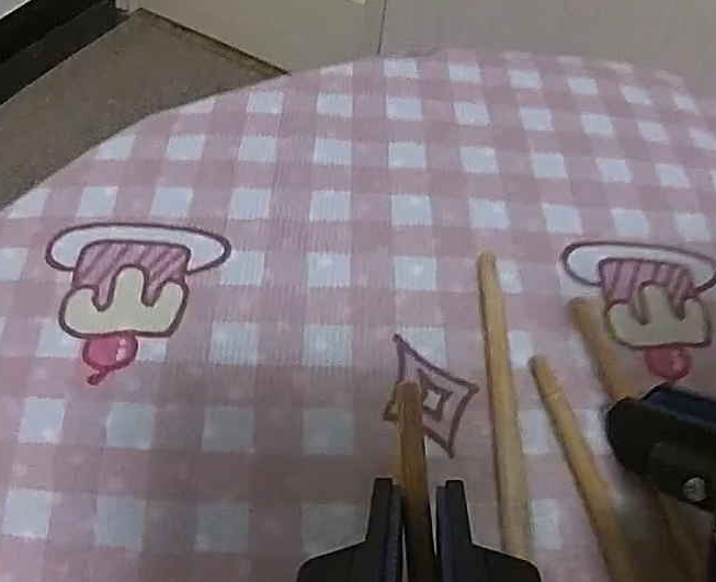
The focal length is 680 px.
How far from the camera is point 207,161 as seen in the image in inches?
8.20

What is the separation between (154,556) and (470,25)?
0.43 metres

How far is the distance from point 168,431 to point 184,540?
0.090 feet

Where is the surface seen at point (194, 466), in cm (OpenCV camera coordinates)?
(-3.8, 4.0, 15.1)

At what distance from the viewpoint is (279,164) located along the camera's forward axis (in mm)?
210

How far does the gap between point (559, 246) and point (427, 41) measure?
35.1cm

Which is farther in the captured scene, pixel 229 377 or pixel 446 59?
pixel 446 59

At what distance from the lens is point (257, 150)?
0.700 ft

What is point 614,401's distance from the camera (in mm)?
168

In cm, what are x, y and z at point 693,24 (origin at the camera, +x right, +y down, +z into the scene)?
(20.5, -17.1, 36.5)

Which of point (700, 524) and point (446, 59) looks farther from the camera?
point (446, 59)

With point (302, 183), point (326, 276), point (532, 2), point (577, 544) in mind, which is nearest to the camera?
point (577, 544)

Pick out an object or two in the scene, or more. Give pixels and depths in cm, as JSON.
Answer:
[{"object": "pink checked tablecloth", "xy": [304, 183], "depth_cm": 20.6}]

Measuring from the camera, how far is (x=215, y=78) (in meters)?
1.34

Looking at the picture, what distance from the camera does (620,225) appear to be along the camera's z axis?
0.676ft

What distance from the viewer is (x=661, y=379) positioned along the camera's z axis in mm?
174

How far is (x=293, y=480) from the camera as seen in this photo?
151mm

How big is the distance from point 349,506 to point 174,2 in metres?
1.50
